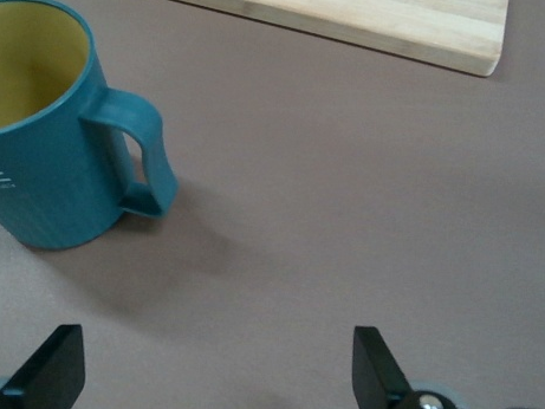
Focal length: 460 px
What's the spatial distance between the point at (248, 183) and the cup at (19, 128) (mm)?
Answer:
about 131 mm
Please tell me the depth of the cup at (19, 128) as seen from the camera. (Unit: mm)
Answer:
about 155 mm
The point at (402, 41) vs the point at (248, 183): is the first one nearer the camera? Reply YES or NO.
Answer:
NO
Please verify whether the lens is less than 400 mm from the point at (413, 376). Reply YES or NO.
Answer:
YES
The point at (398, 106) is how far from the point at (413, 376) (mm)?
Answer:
about 163 mm
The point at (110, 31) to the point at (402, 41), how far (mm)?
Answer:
about 209 mm
